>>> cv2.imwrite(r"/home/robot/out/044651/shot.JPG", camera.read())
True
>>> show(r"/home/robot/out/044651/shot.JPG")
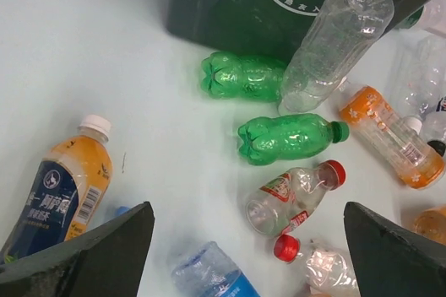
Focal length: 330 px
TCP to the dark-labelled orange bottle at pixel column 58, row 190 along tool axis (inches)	3.6
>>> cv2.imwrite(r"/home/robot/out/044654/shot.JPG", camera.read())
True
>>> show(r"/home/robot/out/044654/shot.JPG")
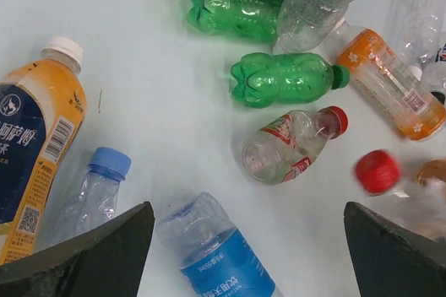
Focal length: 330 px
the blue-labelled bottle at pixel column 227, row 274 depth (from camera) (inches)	10.7
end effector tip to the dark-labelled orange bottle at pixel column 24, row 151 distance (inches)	7.2
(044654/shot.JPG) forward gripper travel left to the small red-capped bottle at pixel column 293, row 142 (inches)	6.6
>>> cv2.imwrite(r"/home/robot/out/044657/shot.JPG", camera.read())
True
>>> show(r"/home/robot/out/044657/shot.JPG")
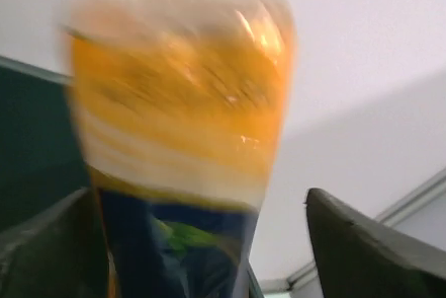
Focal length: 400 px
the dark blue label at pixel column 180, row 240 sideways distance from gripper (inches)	0.2 to the left
